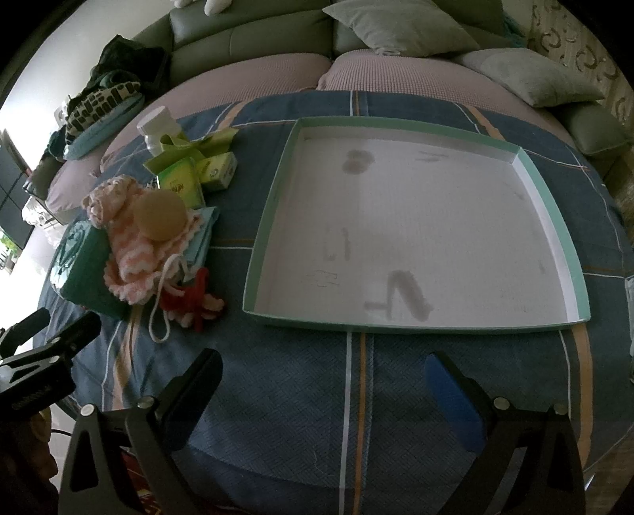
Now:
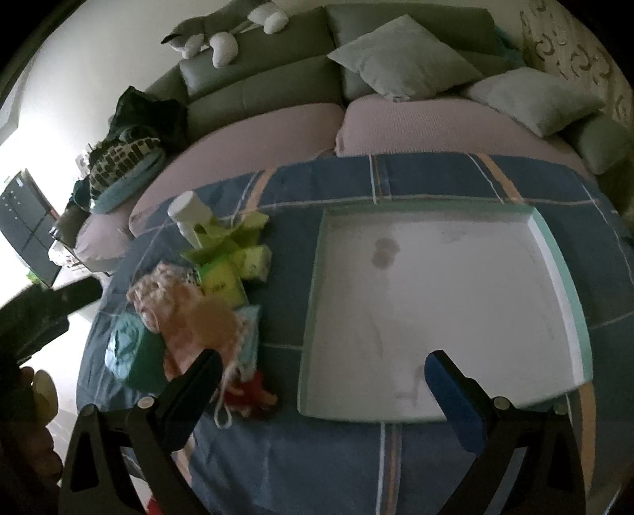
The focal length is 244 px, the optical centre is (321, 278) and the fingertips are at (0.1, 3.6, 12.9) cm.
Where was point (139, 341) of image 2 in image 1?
[83, 242]
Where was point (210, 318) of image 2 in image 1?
[158, 208]
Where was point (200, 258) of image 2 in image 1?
[162, 166]
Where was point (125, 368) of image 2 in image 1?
[66, 274]
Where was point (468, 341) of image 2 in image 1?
[448, 256]
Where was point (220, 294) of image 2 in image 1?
[176, 196]
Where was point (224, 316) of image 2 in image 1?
[174, 210]
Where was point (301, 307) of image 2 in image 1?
[260, 209]
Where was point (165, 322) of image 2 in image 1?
[110, 213]
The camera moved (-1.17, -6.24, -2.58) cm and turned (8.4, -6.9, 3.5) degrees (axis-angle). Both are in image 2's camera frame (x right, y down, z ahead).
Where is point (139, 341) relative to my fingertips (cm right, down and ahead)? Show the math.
Same point in image 1: (83, 242)
Lens distortion: too large to triangulate
Depth by eye ≈ 19.6 cm
Right of the camera ≈ -19.0 cm
Down from the camera ≈ 6.6 cm
From the fingertips = (right, down, depth) - fingertips = (-19.0, 6.6, 19.6) - (0.1, 3.6, 12.9) = (-19.1, 3.0, 6.7) cm
Between the fingers? no
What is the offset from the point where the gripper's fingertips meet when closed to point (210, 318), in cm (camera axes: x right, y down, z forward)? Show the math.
Same point in image 1: (158, 208)
Lens distortion: too large to triangulate
Depth by eye ≈ 22.1 cm
Right of the camera ≈ -11.0 cm
Down from the camera ≈ 3.9 cm
From the fingertips = (right, down, depth) - fingertips = (-11.0, 3.9, 22.1) - (0.1, 3.6, 12.9) = (-11.1, 0.3, 9.2) cm
Between the fingers? no
